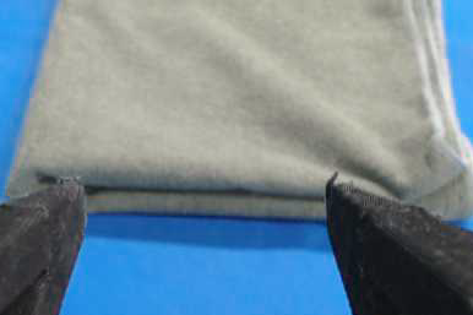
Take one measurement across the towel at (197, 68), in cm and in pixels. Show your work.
True span ≈ 24.1 cm
Edge pixels: (39, 68), (447, 68)
Span in pixels = 447 − 39 = 408 px
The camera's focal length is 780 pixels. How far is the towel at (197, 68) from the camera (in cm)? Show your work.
Distance from the camera = focal length × true span ÷ span in pixels = 780 × 24.1 ÷ 408 = 46.1 cm
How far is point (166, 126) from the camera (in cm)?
42.7
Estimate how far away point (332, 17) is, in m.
0.50
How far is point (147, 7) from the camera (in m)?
0.51
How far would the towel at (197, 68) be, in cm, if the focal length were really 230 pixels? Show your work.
Distance from the camera = focal length × true span ÷ span in pixels = 230 × 24.1 ÷ 408 = 13.6 cm
